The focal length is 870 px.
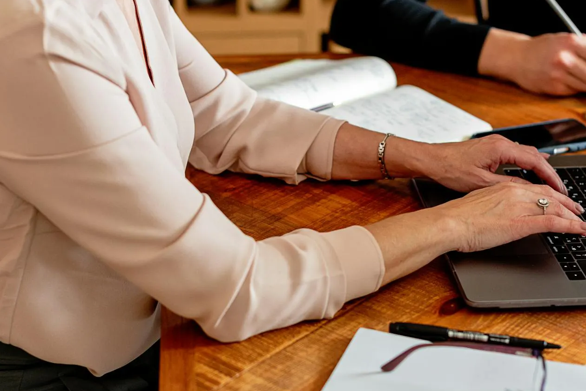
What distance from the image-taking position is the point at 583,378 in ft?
2.63

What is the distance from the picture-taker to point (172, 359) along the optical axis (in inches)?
34.2

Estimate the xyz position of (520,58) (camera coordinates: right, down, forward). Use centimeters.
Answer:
(40, -24, 154)

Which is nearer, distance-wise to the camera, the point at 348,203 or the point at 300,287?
the point at 300,287

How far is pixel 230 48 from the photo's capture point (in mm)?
2699

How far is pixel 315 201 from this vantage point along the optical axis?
118cm

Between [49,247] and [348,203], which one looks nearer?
[49,247]

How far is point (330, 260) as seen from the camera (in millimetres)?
927

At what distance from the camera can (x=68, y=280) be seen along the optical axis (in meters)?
0.95

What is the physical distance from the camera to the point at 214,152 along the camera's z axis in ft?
4.12

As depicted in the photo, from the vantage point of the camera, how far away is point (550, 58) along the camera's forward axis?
1.50m

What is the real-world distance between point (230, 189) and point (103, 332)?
1.03 ft

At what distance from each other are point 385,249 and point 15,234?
15.7 inches

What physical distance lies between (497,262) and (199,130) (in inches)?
19.1

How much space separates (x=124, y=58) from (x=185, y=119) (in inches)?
8.0

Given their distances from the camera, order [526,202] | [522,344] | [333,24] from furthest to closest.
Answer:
1. [333,24]
2. [526,202]
3. [522,344]

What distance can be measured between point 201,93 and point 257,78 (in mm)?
262

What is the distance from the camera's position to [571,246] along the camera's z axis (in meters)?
1.03

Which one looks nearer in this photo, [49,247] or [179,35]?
[49,247]

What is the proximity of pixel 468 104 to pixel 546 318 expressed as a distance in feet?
2.08

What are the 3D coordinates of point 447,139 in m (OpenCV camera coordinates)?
(0.24, -0.09, 1.33)

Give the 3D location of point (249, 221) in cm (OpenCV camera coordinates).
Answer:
(-6, 3, 111)

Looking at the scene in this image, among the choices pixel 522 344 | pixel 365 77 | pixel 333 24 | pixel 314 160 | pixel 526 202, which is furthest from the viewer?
pixel 333 24
